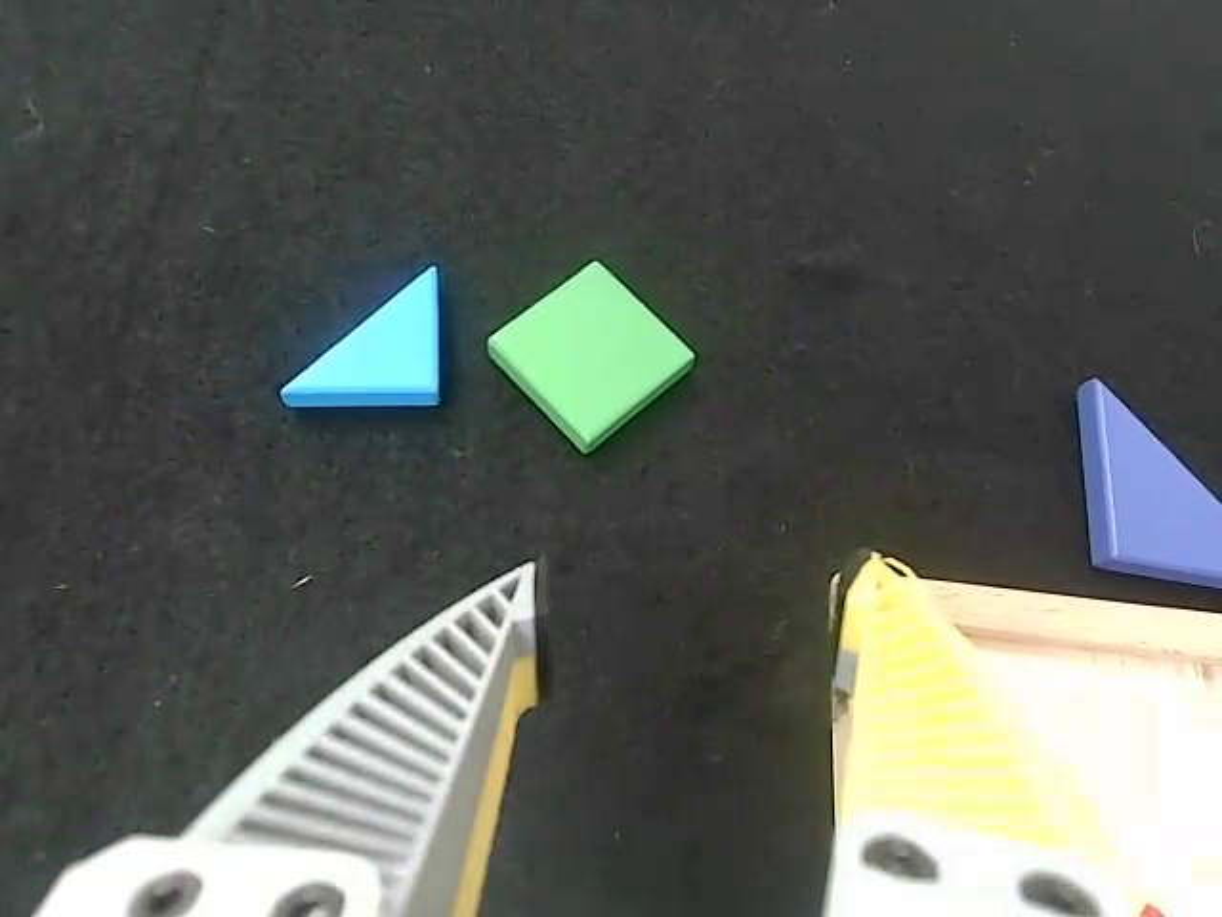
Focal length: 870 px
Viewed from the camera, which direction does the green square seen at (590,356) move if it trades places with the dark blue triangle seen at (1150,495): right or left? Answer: Right
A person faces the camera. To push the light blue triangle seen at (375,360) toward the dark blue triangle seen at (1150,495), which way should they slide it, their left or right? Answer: Left
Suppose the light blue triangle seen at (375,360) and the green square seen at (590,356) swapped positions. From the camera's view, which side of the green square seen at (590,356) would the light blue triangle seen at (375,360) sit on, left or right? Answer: Right
